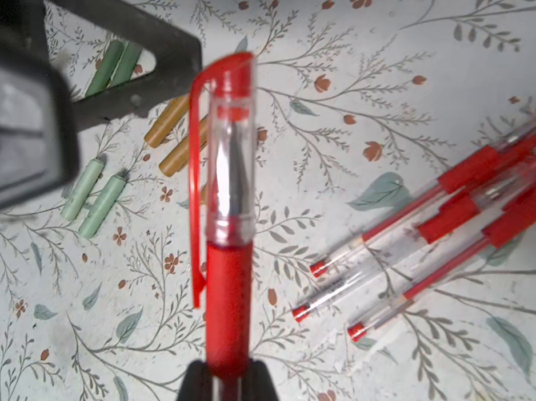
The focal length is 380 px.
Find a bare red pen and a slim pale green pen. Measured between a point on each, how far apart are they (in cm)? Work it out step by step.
Bare red pen: pixel (228, 76), depth: about 7.7 cm
Slim pale green pen: pixel (114, 185), depth: about 31.9 cm
Difference across the image: about 10.2 cm
Depth difference = 31.9 - 7.7 = 24.2 cm
Straight-line distance = sqrt(difference across the image^2 + depth difference^2) = sqrt(10.2^2 + 24.2^2) = 26.3 cm
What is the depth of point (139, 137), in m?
0.328
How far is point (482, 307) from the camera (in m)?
0.189
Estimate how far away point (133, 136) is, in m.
0.332
